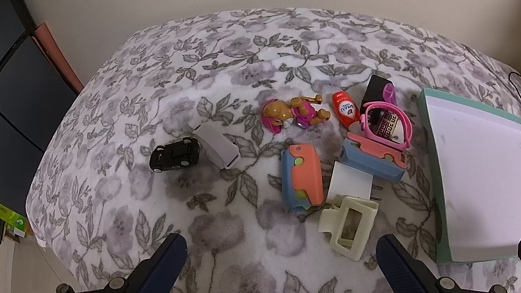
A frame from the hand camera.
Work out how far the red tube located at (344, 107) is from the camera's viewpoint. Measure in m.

Somewhere near 0.263 m.

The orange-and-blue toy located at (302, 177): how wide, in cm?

Roughly 4.2 cm.

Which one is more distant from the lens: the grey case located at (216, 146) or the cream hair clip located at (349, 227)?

The grey case, by depth.

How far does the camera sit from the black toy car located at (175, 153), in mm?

It's about 251 mm away.

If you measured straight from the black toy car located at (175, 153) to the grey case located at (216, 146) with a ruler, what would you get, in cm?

Looks like 5.8 cm.

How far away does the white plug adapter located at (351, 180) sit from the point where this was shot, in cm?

About 21.1 cm.

